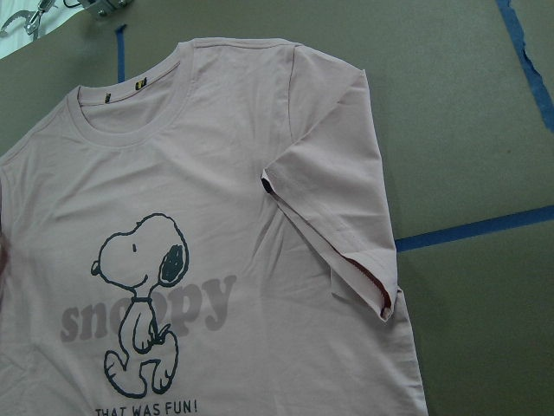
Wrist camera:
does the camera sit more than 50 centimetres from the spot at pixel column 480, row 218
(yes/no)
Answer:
no
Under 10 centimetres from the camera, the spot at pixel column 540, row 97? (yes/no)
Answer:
no
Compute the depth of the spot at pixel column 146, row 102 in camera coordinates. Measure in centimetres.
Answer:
45.9
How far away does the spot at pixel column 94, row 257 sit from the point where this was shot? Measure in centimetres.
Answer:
43.1
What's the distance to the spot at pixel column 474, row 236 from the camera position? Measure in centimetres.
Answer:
29.8
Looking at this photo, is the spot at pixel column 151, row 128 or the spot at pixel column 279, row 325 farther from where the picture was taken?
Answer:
spot at pixel column 151, row 128
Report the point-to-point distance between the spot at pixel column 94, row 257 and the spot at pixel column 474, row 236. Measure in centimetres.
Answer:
37.0
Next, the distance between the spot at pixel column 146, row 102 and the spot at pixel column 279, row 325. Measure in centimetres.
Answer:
29.3
